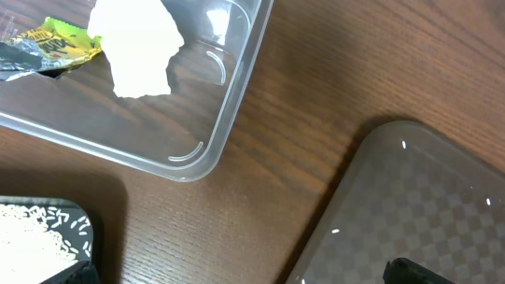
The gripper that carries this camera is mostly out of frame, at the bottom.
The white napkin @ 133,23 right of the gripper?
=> No.
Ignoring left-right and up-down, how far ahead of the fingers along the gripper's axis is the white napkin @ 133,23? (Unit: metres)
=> That'd be 0.174 m.
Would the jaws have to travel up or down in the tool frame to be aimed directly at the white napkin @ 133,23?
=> It's up.
